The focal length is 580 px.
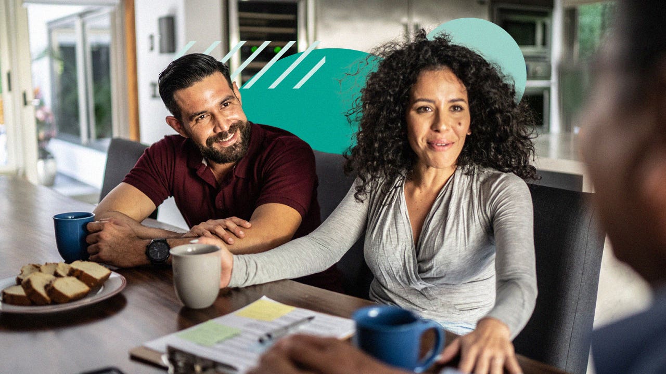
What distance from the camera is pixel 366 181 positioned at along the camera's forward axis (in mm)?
1591

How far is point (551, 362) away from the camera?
132cm

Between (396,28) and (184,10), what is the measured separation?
4.77ft

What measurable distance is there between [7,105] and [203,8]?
2.19 meters

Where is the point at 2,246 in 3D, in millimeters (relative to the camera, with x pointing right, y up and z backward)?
(-898, -163, -1570)

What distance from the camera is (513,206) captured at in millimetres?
1287

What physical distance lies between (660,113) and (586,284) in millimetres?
938

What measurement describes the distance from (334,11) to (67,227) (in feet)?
9.29

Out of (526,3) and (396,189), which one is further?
(526,3)

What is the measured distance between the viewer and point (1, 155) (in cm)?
498

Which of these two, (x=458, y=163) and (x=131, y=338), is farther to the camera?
(x=458, y=163)

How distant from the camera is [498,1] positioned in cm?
437

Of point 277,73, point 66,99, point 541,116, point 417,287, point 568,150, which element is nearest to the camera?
point 417,287

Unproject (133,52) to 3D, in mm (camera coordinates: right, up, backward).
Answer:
(-1729, 1169, -5023)

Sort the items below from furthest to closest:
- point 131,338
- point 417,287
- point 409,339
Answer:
point 417,287
point 131,338
point 409,339

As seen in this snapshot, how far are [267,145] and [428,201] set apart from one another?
0.58 m

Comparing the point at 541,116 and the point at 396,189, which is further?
the point at 541,116

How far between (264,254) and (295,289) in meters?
0.13

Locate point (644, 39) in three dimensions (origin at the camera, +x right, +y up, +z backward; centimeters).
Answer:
(25, 12, -47)

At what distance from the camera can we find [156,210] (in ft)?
7.06

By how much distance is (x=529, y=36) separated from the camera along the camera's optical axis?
14.3 ft

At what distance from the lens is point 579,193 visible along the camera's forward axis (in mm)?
1330

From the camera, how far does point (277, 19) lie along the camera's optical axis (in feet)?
12.6
